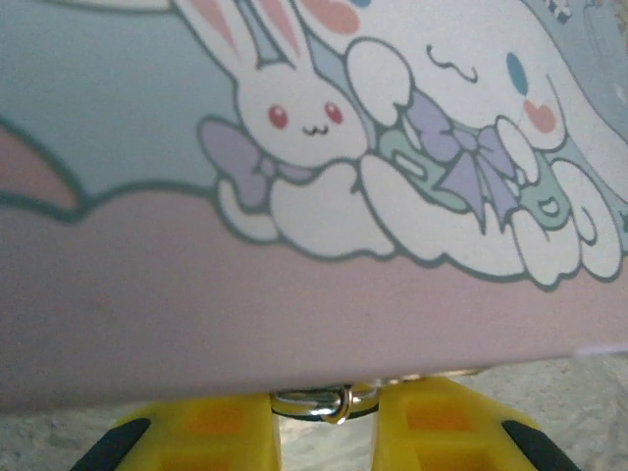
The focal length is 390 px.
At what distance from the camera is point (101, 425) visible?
0.338 feet

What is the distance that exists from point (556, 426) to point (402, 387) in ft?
0.769

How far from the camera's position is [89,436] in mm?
101

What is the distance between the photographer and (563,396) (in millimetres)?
247

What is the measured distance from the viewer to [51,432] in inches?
3.82

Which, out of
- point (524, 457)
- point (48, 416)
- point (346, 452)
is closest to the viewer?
point (524, 457)

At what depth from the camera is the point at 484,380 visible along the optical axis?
7.90 inches

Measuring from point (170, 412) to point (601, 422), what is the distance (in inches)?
12.82

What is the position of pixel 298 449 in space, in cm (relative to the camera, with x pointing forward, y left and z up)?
(13.6, 0.7, -7.6)

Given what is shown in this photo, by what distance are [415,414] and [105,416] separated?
86mm

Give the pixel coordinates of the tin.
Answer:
(295, 147)

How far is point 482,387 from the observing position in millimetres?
200

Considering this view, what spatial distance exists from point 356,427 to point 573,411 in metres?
0.188

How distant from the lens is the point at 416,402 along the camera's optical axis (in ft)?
0.217

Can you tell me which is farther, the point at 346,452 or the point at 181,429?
the point at 346,452

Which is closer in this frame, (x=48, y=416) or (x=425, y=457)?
(x=425, y=457)

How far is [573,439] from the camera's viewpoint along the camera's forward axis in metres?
0.247

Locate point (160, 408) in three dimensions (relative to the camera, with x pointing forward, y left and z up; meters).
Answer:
(0.064, 0.027, -0.029)
